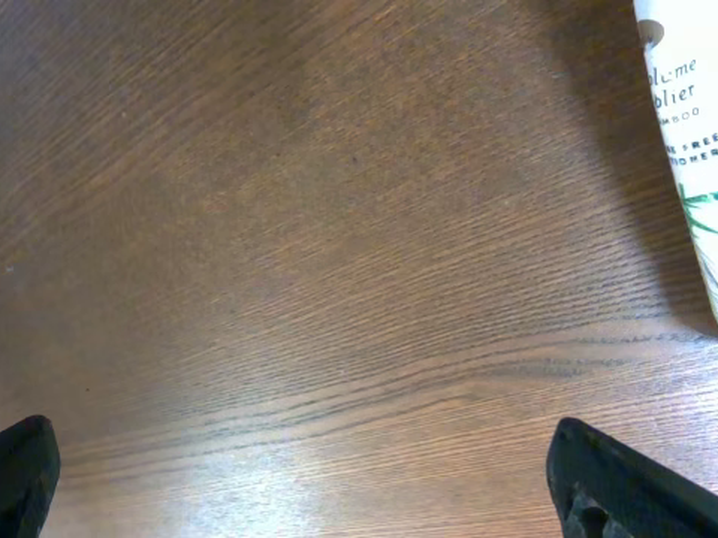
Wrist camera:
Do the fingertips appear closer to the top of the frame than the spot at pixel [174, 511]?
Yes.
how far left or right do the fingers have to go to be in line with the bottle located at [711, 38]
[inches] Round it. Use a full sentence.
The lateral move that lines the hand up with the bottle located at [711, 38] is 4in right.
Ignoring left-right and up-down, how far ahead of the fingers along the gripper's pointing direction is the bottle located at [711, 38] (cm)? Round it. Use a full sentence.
Moving straight along its axis, the tool tip reaches the level of the bottle located at [711, 38] after 6cm.
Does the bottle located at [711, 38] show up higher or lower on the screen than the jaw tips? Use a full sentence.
The bottle located at [711, 38] is higher in the frame.
